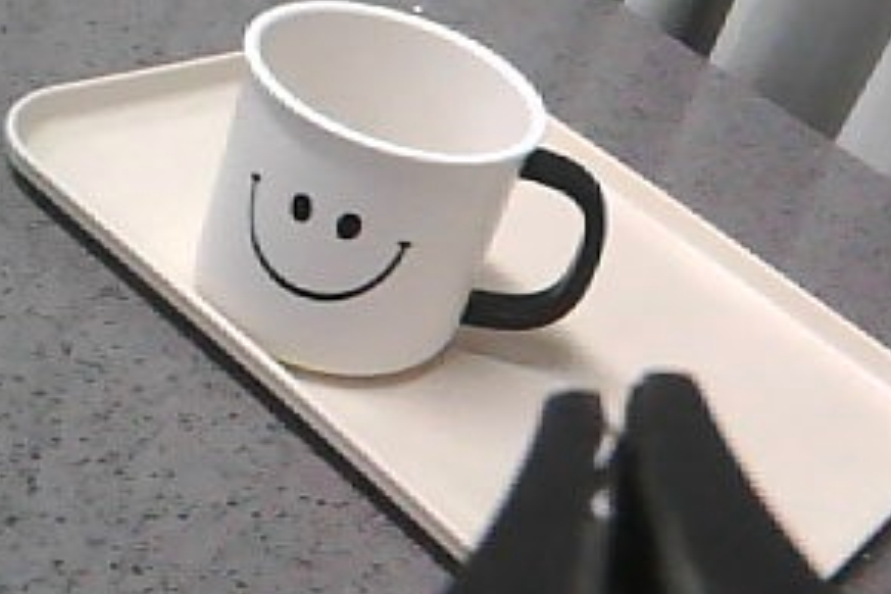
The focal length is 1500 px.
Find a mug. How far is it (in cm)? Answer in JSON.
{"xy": [335, 218], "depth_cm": 42.8}
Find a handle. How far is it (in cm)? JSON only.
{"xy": [491, 310], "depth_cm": 48.6}
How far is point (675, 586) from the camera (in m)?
0.083
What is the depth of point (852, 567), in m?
0.476
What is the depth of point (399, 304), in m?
0.448
